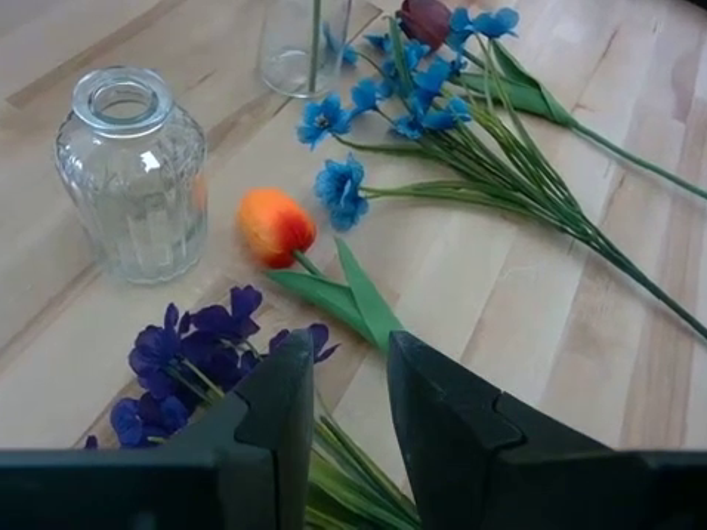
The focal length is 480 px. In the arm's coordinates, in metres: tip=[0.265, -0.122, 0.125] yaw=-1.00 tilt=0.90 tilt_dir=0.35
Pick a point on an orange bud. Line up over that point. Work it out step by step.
Orange bud: pixel (277, 225)
Spot straight below the gripper: (258, 444)
Offset right in the picture ~ 0.001 m
Offset up in the picture ~ 0.102 m
Picture right, in the arm's axes = (cos(yaw), sin(yaw)) = (cos(-1.00), sin(-1.00)) = (0.540, -0.841)
Picture up, in the arm's axes = (-sin(yaw), cos(yaw)) = (0.841, 0.540)
Move = offset right * picture right + offset up * picture up = 0.001 * (0.540, -0.841) + 0.102 * (0.841, 0.540) = (0.086, 0.054) m
Goal = tip + move = (0.265, -0.122) + (0.086, 0.054) = (0.351, -0.068) m
Distance to move = sqrt(0.086**2 + 0.054**2) = 0.102 m
Lined up before the move (within 0.02 m)? 0.102 >= 0.02, so no
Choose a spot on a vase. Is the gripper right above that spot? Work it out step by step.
Vase: pixel (302, 42)
Spot straight below the gripper: (258, 444)
Offset right in the picture ~ 0.014 m
Offset up in the picture ~ 0.263 m
Picture right, in the arm's axes = (cos(yaw), sin(yaw)) = (cos(-1.00), sin(-1.00)) = (0.540, -0.841)
Picture up, in the arm's axes = (-sin(yaw), cos(yaw)) = (0.841, 0.540)
Move = offset right * picture right + offset up * picture up = 0.014 * (0.540, -0.841) + 0.263 * (0.841, 0.540) = (0.229, 0.130) m
Goal = tip + move = (0.265, -0.122) + (0.229, 0.130) = (0.494, 0.008) m
Distance to move = sqrt(0.229**2 + 0.130**2) = 0.263 m
Lined up (within 0.02 m)? 0.263 >= 0.02, so no
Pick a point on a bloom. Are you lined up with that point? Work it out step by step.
Bloom: pixel (339, 181)
Spot straight below the gripper: (258, 444)
Offset right in the picture ~ 0.035 m
Offset up in the picture ~ 0.137 m
Picture right, in the arm's axes = (cos(yaw), sin(yaw)) = (cos(-1.00), sin(-1.00)) = (0.540, -0.841)
Picture up, in the arm's axes = (-sin(yaw), cos(yaw)) = (0.841, 0.540)
Move = offset right * picture right + offset up * picture up = 0.035 * (0.540, -0.841) + 0.137 * (0.841, 0.540) = (0.134, 0.045) m
Goal = tip + move = (0.265, -0.122) + (0.134, 0.045) = (0.399, -0.077) m
Distance to move = sqrt(0.134**2 + 0.045**2) = 0.141 m
Lined up (within 0.02 m)? 0.141 >= 0.02, so no
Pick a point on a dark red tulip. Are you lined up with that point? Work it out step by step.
Dark red tulip: pixel (431, 31)
Spot straight below the gripper: (258, 444)
Offset right in the picture ~ 0.111 m
Offset up in the picture ~ 0.293 m
Picture right, in the arm's axes = (cos(yaw), sin(yaw)) = (cos(-1.00), sin(-1.00)) = (0.540, -0.841)
Picture up, in the arm's axes = (-sin(yaw), cos(yaw)) = (0.841, 0.540)
Move = offset right * picture right + offset up * picture up = 0.111 * (0.540, -0.841) + 0.293 * (0.841, 0.540) = (0.306, 0.065) m
Goal = tip + move = (0.265, -0.122) + (0.306, 0.065) = (0.571, -0.057) m
Distance to move = sqrt(0.306**2 + 0.065**2) = 0.313 m
Lined up (within 0.02 m)? 0.313 >= 0.02, so no
